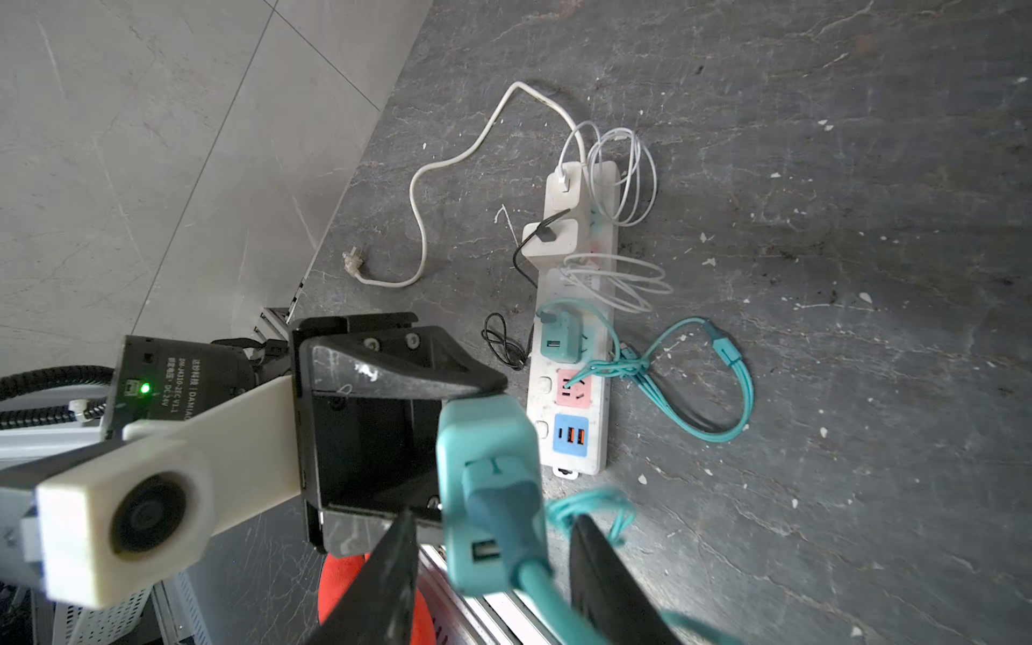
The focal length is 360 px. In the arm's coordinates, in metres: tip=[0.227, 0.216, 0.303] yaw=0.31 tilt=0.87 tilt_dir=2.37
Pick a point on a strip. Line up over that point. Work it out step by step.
Strip: pixel (599, 342)
Spot straight below the gripper: (490, 528)
Offset right in the picture ≈ -0.023 m (measured in the arm's xy plane; from this camera angle, the point appears right of the landing spot)
Offset up in the picture ≈ 0.101 m
Picture right, in the arm's axes = (cos(yaw), sin(yaw)) = (cos(0.31), sin(0.31)) = (0.952, 0.305)
Picture up, in the arm's axes = (-sin(yaw), cos(yaw)) = (-0.305, 0.952)
Move = offset right × picture right + offset up × picture up = -0.023 × (0.952, 0.305) + 0.101 × (-0.305, 0.952) = (-0.053, 0.089) m
Target = tip + move = (0.227, 0.216) + (-0.053, 0.089) = (0.174, 0.305) m
Distance to move = √((-0.053)² + 0.089²) = 0.104 m
Lined up to begin with (within 0.02 m)? 0.104 ≥ 0.02, so no
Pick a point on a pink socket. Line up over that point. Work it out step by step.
Pink socket: pixel (578, 391)
Spot straight below the gripper: (490, 528)
Offset right in the picture ≈ -0.048 m (measured in the arm's xy plane; from this camera angle, the point appears right of the landing spot)
Offset up in the picture ≈ 0.059 m
Picture right, in the arm's axes = (cos(yaw), sin(yaw)) = (cos(0.31), sin(0.31)) = (0.952, 0.305)
Picture up, in the arm's axes = (-sin(yaw), cos(yaw)) = (-0.305, 0.952)
Move = offset right × picture right + offset up × picture up = -0.048 × (0.952, 0.305) + 0.059 × (-0.305, 0.952) = (-0.064, 0.042) m
Target = tip + move = (0.227, 0.216) + (-0.064, 0.042) = (0.163, 0.258) m
Distance to move = √((-0.064)² + 0.042²) = 0.077 m
Lined up to begin with (within 0.02 m)? 0.077 ≥ 0.02, so no
